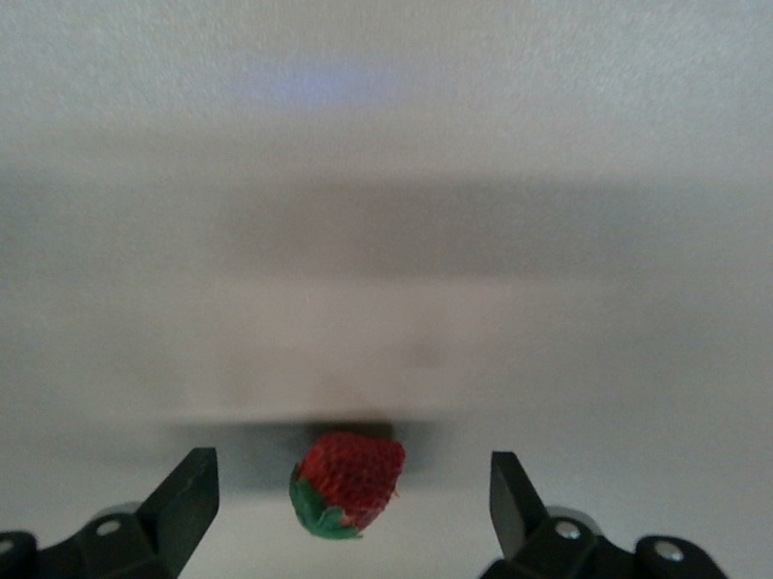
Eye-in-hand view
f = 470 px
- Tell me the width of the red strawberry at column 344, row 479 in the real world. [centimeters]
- about 3 cm
